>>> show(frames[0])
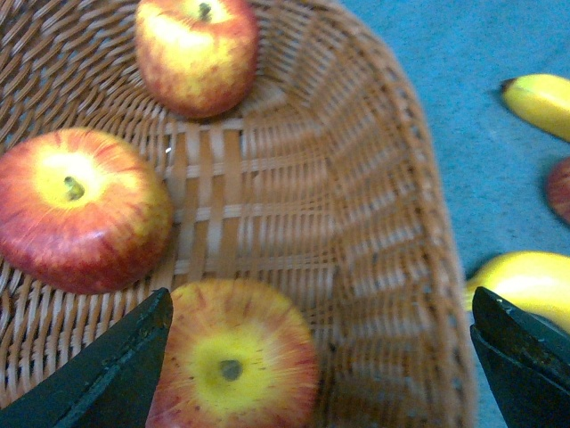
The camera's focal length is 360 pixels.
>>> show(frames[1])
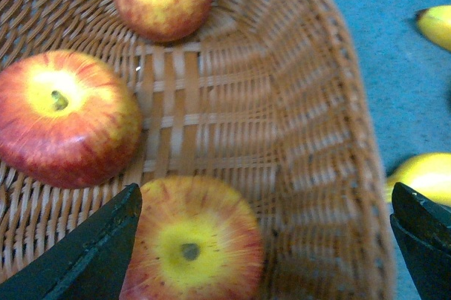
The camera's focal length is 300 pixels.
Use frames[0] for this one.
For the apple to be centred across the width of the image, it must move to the right.
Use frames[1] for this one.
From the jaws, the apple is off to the left as seen in the photo.
